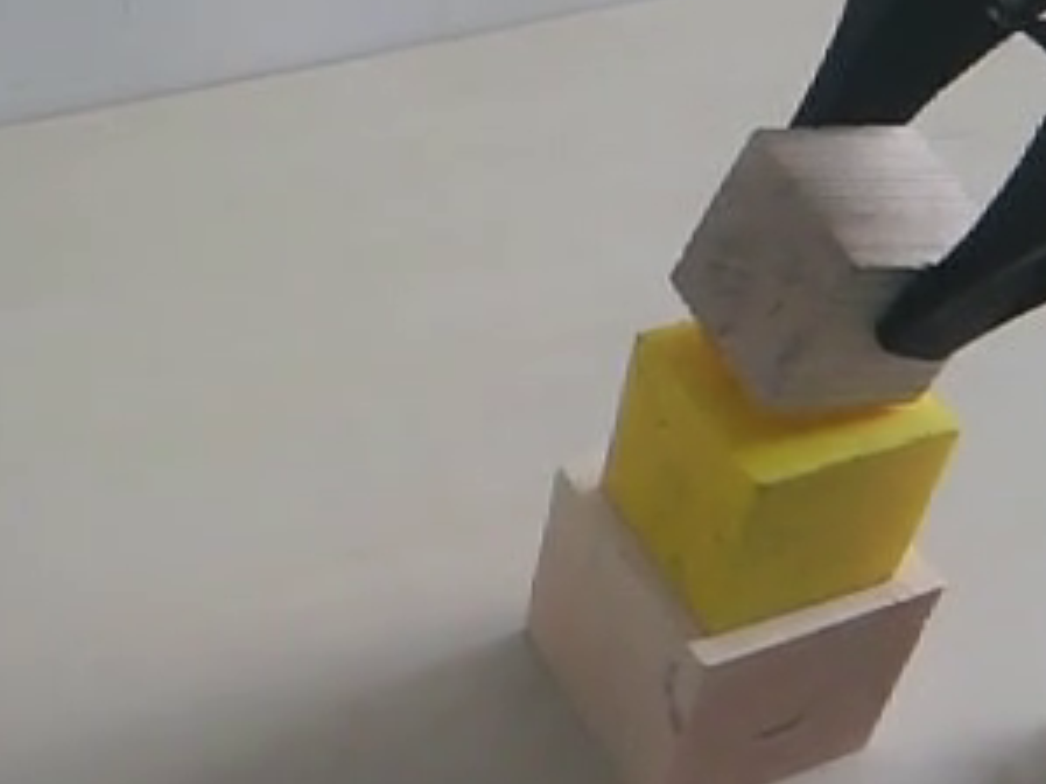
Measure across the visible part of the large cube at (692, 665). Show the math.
True span ~ 10.8 cm
Edges: (528, 621), (879, 715)
Span in the image = sqrt((879 - 528)**2 + (715 - 621)**2) = 363 px
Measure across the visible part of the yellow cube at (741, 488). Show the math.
True span ~ 8.2 cm
Edges: (611, 449), (912, 540)
Span in the image = sqrt((912 - 611)**2 + (540 - 449)**2) = 314 px
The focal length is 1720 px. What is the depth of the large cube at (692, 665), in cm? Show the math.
Distance from the camera = focal length * true span / span in the image = 1720 * 10.8 / 363 = 51.2 cm
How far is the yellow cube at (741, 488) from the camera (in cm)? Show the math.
Distance from the camera = focal length * true span / span in the image = 1720 * 8.2 / 314 = 44.9 cm
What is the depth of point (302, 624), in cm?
55.6
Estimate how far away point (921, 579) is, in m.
0.477
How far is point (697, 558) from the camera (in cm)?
45.1
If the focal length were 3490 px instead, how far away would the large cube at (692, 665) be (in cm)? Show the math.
Distance from the camera = focal length * true span / span in the image = 3490 * 10.8 / 363 = 103.8 cm
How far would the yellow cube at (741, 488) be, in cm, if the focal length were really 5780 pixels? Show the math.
Distance from the camera = focal length * true span / span in the image = 5780 * 8.2 / 314 = 150.9 cm
